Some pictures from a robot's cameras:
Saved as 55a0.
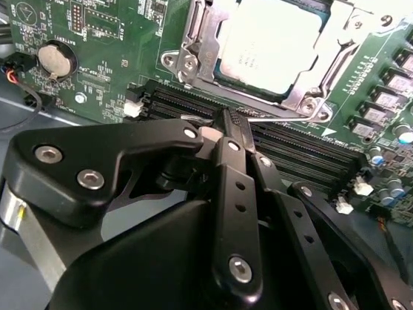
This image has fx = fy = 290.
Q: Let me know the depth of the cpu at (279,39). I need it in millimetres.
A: 140 millimetres
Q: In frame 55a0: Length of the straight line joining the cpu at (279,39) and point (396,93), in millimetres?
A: 69 millimetres
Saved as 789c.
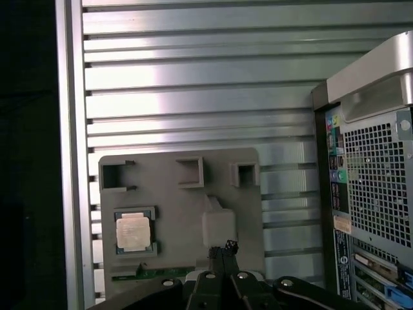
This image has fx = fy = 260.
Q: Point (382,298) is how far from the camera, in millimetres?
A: 279 millimetres
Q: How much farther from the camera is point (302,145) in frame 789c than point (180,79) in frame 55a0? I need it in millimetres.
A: 196 millimetres
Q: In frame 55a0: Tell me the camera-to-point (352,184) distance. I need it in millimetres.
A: 181 millimetres
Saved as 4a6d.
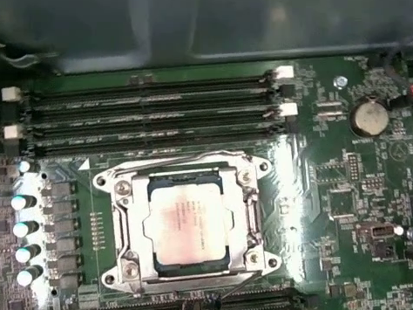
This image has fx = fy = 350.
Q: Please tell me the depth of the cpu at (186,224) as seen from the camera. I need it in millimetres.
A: 190 millimetres
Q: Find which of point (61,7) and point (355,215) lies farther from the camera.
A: point (355,215)
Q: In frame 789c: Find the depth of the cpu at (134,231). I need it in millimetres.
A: 330 millimetres
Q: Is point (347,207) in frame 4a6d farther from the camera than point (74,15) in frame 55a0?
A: yes
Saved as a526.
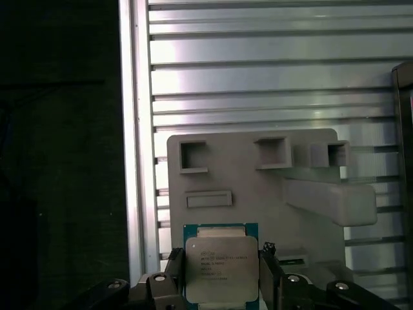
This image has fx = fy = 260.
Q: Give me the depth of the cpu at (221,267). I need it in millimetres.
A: 148 millimetres
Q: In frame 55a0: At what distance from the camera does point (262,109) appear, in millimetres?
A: 172 millimetres
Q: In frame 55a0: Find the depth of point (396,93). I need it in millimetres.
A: 150 millimetres
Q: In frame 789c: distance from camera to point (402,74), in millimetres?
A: 206 millimetres
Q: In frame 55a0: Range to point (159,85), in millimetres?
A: 174 millimetres
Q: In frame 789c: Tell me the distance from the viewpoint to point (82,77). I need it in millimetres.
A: 355 millimetres
